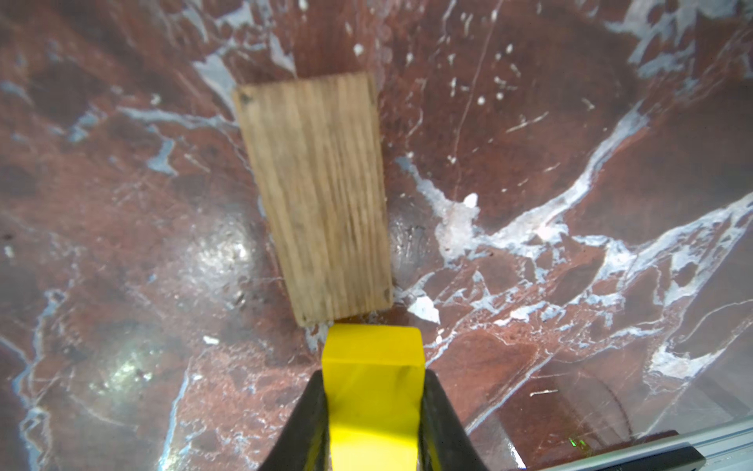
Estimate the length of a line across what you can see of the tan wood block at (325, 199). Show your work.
True size ≈ 3.0 cm
Endpoints: (263, 207), (385, 193)
Size in pixels = √((385 - 263)² + (207 - 193)²) = 123 px
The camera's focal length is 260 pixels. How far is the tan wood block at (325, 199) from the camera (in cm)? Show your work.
Depth = focal length × true size / size in pixels = 260 × 3.0 / 123 = 6.3 cm
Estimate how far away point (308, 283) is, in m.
0.073
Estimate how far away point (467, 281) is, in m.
0.104
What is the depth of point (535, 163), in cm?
8.8
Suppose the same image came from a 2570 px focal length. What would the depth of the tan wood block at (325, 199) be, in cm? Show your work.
Depth = focal length × true size / size in pixels = 2570 × 3.0 / 123 = 62.7 cm
